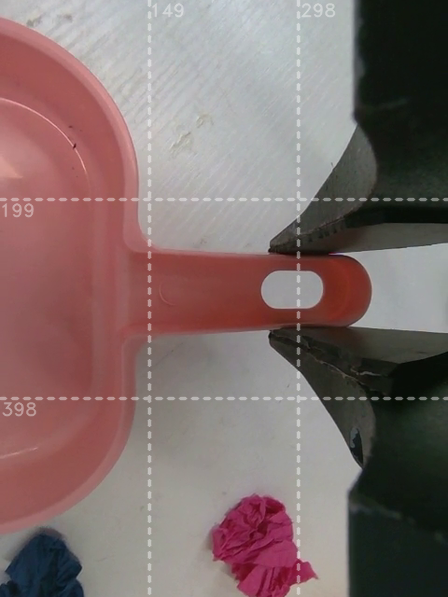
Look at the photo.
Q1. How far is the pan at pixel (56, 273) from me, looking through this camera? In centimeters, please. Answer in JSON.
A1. {"answer_cm": 14.4}

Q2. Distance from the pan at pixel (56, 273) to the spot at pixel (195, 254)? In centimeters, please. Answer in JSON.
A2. {"answer_cm": 5.8}

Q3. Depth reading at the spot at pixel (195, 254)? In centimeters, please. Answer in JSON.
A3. {"answer_cm": 11.8}

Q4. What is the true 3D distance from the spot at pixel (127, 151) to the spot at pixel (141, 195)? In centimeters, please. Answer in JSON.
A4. {"answer_cm": 5.2}

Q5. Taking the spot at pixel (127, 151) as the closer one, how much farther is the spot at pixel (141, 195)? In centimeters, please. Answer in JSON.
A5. {"answer_cm": 5.1}

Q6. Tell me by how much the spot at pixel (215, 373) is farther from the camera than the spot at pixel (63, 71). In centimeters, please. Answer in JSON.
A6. {"answer_cm": 8.4}

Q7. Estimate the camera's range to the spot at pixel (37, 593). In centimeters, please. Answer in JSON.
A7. {"answer_cm": 15.1}

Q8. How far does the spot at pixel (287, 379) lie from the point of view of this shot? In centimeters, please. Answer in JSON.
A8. {"answer_cm": 21.1}

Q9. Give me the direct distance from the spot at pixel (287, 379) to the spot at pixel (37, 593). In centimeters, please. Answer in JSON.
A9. {"answer_cm": 13.5}

